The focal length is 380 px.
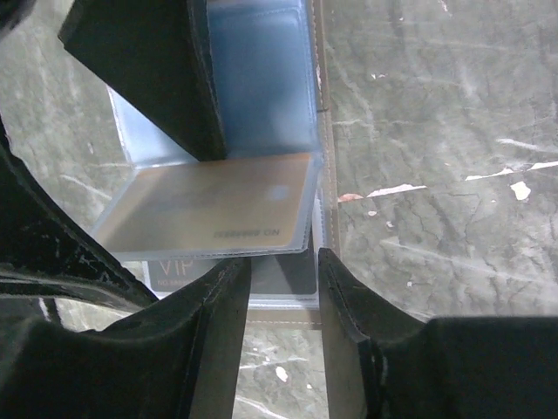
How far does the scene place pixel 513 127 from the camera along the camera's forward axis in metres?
0.145

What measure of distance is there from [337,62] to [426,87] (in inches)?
1.52

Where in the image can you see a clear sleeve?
(309, 196)

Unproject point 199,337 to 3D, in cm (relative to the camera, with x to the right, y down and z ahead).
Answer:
(-1.5, 2.4, 7.3)

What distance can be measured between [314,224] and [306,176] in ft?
0.098

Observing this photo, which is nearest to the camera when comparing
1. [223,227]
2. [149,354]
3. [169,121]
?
[149,354]

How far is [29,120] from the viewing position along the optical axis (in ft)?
0.703

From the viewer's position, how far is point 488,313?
16.6 centimetres

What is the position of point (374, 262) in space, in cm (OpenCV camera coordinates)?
(4.4, 2.4, 17.1)

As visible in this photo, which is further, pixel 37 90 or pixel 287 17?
pixel 37 90

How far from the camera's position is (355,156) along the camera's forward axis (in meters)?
0.166

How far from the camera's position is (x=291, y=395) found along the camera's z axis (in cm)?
19.7

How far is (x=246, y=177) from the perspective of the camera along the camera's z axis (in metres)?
0.162

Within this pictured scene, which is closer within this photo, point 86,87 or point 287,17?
point 287,17

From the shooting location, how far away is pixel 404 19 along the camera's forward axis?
0.492 ft

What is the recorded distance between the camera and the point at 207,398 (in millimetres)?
77

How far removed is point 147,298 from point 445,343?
11.7cm

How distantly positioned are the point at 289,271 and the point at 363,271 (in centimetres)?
3.5
